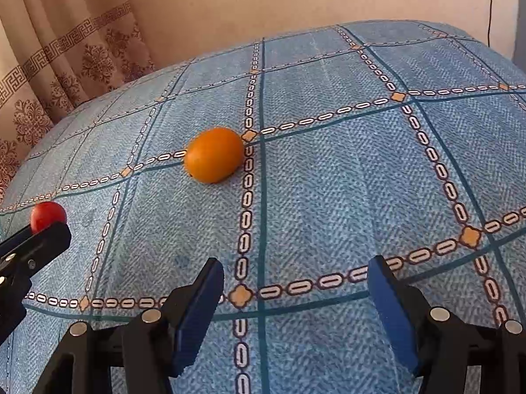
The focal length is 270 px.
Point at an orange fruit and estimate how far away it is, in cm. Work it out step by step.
Location: (215, 152)
Opposite edges: (192, 176), (236, 133)
Size in pixels = sqrt((236 - 192)^2 + (176 - 133)^2) = 62 px
Physical size: about 4.2 cm
Depth = focal length * physical size / size in pixels = 270 * 4.2 / 62 = 18.3 cm
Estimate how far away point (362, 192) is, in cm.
15.5
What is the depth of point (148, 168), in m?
0.21
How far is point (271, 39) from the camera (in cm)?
38.3
